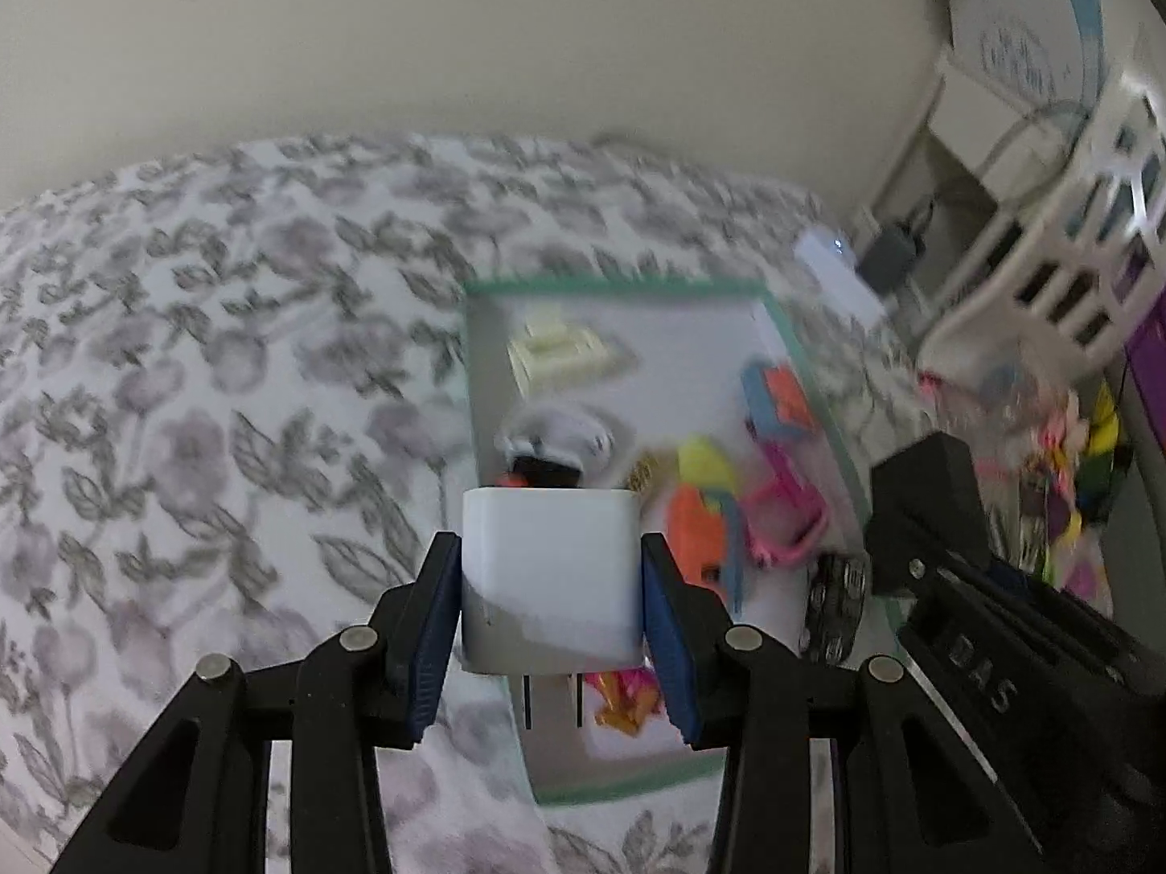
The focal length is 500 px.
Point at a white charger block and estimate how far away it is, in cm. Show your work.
Location: (548, 558)
Edges: (463, 582), (640, 578)
Span in pixels = sqrt((640 - 463)^2 + (582 - 578)^2) = 177 px
True span: about 3.7 cm
Distance from the camera = focal length * true span / span in pixels = 500 * 3.7 / 177 = 10.5 cm
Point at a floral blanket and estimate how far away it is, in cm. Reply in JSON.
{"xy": [186, 416], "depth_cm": 25.0}
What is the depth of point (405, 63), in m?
0.390
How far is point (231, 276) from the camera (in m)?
0.310
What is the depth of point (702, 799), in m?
0.183
